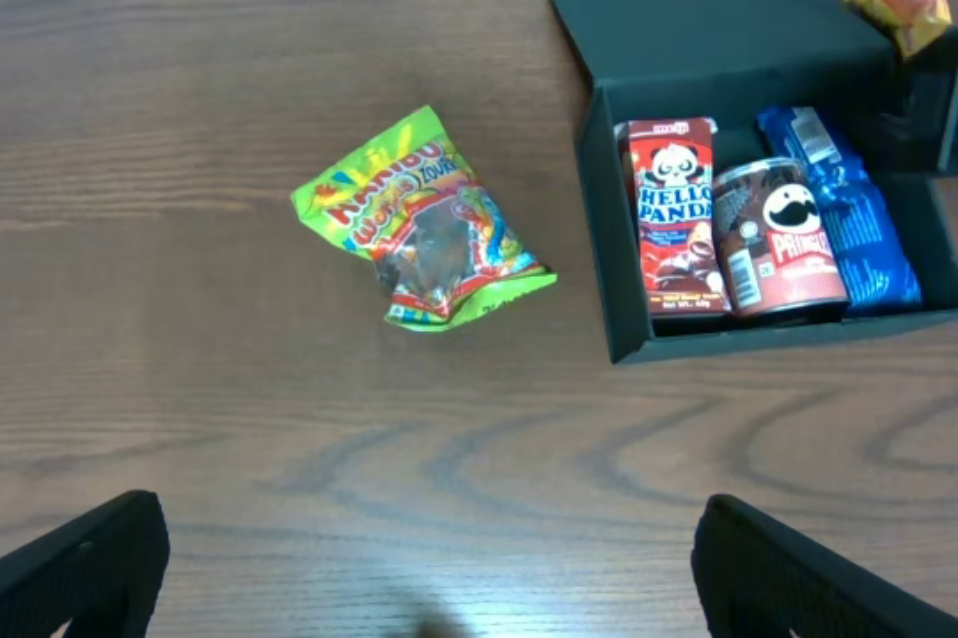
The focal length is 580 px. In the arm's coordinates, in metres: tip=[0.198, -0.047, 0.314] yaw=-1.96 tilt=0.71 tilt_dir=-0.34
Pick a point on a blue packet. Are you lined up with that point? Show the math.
Blue packet: pixel (875, 268)
Spot straight below the gripper: (442, 483)
Gap right in the image ≈ 0.276 m
Gap up in the image ≈ 0.134 m
Image right, in the arm's axes = (cos(yaw), sin(yaw)) = (cos(-1.96), sin(-1.96)) = (-0.379, -0.925)
Image up, in the arm's axes = (-sin(yaw), cos(yaw)) = (0.925, -0.379)
Move = gap right × image right + gap up × image up = 0.276 × (-0.379, -0.925) + 0.134 × (0.925, -0.379) = (0.019, -0.306) m
Target = tip + move = (0.198, -0.047) + (0.019, -0.306) = (0.217, -0.353) m
Distance to move = √(0.019² + (-0.306)²) = 0.307 m
Lined up (within 0.02 m)? 0.307 ≥ 0.02, so no
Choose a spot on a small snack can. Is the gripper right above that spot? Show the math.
Small snack can: pixel (777, 256)
Spot straight below the gripper: (442, 483)
Gap right in the image ≈ 0.216 m
Gap up in the image ≈ 0.143 m
Image right, in the arm's axes = (cos(yaw), sin(yaw)) = (cos(-1.96), sin(-1.96)) = (-0.379, -0.925)
Image up, in the arm's axes = (-sin(yaw), cos(yaw)) = (0.925, -0.379)
Move = gap right × image right + gap up × image up = 0.216 × (-0.379, -0.925) + 0.143 × (0.925, -0.379) = (0.050, -0.254) m
Target = tip + move = (0.198, -0.047) + (0.050, -0.254) = (0.248, -0.301) m
Distance to move = √(0.050² + (-0.254)²) = 0.259 m
Lined up (within 0.02 m)? 0.259 ≥ 0.02, so no
